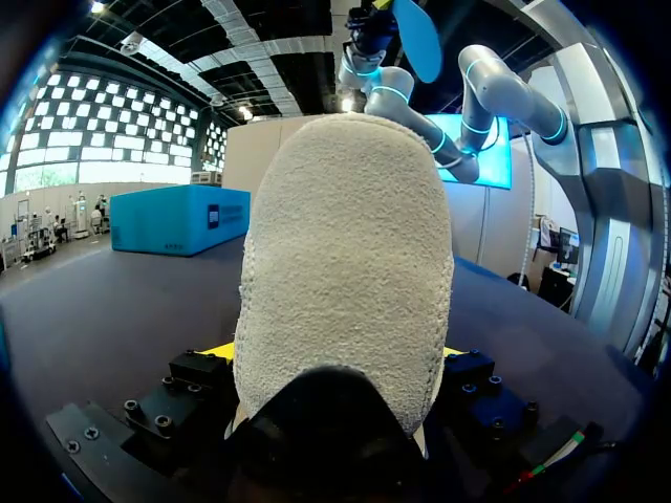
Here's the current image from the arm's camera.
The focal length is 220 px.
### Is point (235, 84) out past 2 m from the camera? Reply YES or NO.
YES.

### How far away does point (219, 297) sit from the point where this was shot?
~0.2 m.

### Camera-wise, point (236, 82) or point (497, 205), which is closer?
Point (497, 205).

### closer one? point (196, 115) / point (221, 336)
Point (221, 336).

